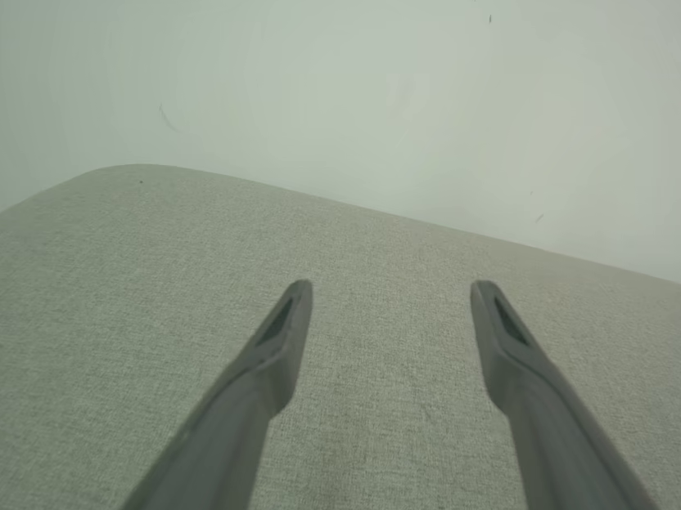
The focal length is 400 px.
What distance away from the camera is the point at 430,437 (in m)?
0.216

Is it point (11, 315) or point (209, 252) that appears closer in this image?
point (11, 315)

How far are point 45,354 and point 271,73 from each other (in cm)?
43.1

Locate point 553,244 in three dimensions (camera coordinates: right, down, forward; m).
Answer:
(0.353, -0.017, 0.629)

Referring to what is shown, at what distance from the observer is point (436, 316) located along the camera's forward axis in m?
0.298

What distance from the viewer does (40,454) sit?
18.7 cm

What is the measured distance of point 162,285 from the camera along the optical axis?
0.286 m

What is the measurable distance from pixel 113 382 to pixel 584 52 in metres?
0.614

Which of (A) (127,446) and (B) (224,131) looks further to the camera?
(B) (224,131)

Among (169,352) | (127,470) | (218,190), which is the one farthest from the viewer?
(218,190)

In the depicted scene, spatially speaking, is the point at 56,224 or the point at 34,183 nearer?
the point at 56,224

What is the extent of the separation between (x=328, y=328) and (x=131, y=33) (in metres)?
0.495

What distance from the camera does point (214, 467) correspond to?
0.063 m

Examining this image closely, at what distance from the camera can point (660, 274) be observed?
0.641m

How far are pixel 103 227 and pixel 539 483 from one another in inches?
14.41

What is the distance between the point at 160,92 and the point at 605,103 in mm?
613

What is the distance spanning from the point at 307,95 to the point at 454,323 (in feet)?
1.278

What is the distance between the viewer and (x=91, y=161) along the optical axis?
620 mm

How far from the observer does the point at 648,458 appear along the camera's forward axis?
0.731 feet

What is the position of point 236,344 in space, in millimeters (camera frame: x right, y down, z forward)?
(-62, 54, 251)

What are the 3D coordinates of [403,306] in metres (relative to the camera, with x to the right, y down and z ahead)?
(0.048, 0.039, 0.302)

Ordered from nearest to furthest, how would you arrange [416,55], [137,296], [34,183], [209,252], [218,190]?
[137,296], [209,252], [218,190], [416,55], [34,183]

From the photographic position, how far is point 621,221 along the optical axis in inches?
23.63
